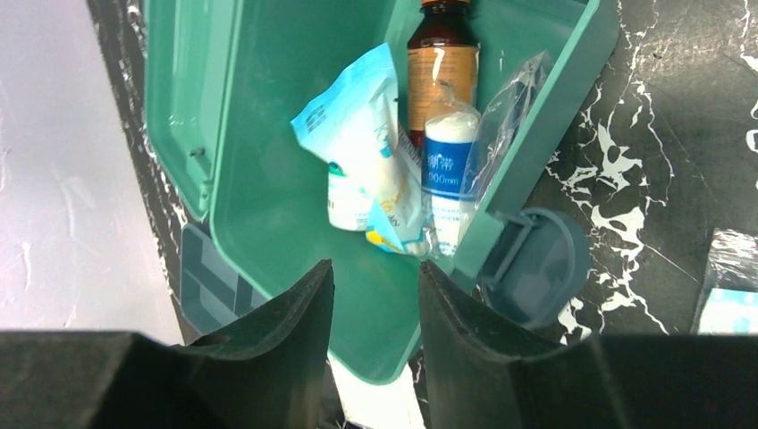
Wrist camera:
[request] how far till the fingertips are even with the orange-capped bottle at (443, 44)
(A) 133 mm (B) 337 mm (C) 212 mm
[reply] A
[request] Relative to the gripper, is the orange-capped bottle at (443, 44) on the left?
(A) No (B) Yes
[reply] A
